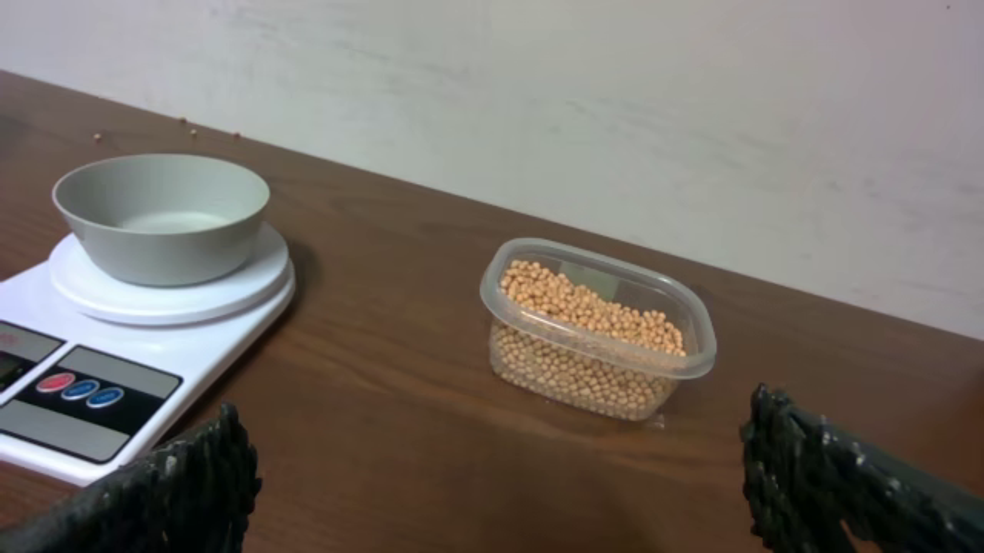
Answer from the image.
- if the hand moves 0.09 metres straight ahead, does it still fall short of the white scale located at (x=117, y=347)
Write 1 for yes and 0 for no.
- 1
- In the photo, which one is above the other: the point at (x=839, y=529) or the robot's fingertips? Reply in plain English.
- The robot's fingertips appear above the point at (x=839, y=529) in the photo.
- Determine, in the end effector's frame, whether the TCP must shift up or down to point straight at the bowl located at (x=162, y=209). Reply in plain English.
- To aim directly at the bowl located at (x=162, y=209), the end effector must shift, in its own frame, down.
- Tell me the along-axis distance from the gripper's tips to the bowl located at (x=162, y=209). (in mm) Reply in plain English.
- The gripper's remaining advance to be level with the bowl located at (x=162, y=209) is 277 millimetres.
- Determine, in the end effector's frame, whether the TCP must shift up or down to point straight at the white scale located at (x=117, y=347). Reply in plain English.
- To aim directly at the white scale located at (x=117, y=347), the end effector must shift, in its own frame, down.
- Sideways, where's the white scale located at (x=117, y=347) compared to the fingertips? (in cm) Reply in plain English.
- For the fingers to line up with the white scale located at (x=117, y=347), the hand should shift 21.1 centimetres to the left.
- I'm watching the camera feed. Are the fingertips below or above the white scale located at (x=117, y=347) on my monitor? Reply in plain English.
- The fingertips appear below the white scale located at (x=117, y=347) in the frame.
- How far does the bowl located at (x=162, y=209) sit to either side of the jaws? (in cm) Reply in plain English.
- Taken left-right from the claw, the bowl located at (x=162, y=209) is located 24.1 centimetres to the left.
